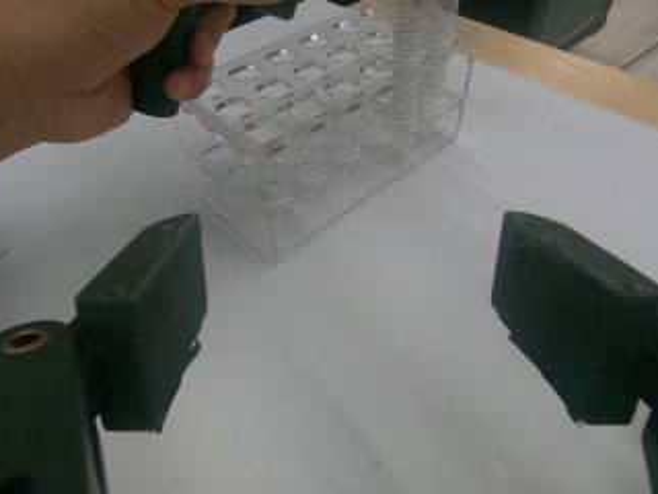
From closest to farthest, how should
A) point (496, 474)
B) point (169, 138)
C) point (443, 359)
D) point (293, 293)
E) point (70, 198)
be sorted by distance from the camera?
point (496, 474) < point (443, 359) < point (293, 293) < point (70, 198) < point (169, 138)

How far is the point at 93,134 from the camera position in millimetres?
188

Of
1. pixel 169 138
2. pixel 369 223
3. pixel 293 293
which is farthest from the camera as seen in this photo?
pixel 169 138

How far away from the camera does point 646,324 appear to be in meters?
0.072

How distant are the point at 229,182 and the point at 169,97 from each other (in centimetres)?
4.8

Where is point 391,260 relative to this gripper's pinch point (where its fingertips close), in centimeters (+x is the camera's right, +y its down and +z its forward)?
(2.7, 0.1, 12.3)

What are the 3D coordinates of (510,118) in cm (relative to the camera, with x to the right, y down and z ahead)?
(12.7, -9.0, 31.3)

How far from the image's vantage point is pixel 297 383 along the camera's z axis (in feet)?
0.633

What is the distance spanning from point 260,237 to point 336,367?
8.4cm

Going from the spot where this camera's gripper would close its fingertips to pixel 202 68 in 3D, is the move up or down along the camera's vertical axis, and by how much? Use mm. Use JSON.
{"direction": "up", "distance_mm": 86}

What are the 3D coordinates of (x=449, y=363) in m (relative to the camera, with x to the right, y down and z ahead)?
(0.052, 0.051, 0.196)

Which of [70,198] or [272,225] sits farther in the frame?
[70,198]

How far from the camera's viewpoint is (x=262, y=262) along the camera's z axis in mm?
238

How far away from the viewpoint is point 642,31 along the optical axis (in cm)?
182.3

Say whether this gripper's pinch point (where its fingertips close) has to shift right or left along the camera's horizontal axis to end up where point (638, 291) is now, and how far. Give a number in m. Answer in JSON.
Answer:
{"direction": "right", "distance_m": 0.043}

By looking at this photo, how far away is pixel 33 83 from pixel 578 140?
30.2 cm

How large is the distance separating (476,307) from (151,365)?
0.569 ft

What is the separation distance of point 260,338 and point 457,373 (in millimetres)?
89

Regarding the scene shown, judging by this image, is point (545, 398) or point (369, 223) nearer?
point (545, 398)

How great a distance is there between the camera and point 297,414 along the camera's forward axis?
0.604ft

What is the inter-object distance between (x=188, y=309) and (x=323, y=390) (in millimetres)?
116

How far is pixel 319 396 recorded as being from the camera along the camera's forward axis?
7.44 inches

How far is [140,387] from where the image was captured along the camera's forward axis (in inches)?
2.80

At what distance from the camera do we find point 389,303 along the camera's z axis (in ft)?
0.714

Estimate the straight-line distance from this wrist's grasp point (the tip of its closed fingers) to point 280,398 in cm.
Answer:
9.9

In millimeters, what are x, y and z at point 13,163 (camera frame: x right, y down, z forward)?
(-220, -58, 304)
